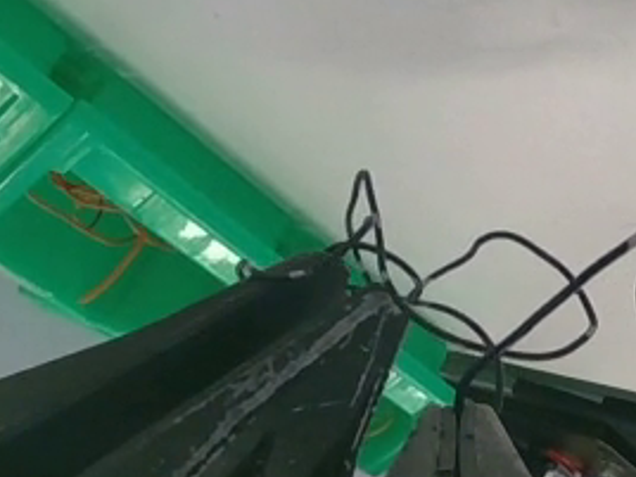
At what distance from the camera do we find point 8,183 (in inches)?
14.73

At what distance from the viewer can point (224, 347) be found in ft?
0.548

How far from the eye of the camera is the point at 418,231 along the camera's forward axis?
1.177 ft

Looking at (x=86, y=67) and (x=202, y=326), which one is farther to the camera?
(x=86, y=67)

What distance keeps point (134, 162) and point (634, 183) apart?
0.207m

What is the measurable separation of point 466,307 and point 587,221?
0.149m

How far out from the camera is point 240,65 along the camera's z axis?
1.036ft

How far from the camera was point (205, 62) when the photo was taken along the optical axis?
33.1cm

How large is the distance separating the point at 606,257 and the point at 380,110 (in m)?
0.084

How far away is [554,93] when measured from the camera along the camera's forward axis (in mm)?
220

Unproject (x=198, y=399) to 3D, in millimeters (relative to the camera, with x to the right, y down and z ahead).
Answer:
(-19, 26, 153)

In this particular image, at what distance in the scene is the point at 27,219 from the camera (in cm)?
51.8

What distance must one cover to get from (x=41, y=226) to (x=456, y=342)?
23.0 cm

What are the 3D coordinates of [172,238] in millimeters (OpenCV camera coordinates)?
(-59, 1, 396)

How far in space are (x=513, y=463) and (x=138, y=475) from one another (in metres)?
0.061

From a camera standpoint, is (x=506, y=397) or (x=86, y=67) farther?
(x=506, y=397)

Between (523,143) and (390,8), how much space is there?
52mm

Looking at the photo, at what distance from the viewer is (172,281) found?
0.494 m

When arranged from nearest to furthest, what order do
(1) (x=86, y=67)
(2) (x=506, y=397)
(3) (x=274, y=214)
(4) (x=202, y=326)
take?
(4) (x=202, y=326), (1) (x=86, y=67), (3) (x=274, y=214), (2) (x=506, y=397)

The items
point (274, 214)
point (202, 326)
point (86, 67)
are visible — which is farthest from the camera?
point (274, 214)

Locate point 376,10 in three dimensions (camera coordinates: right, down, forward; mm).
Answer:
(15, -57, 236)

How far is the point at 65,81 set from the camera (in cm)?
36.4
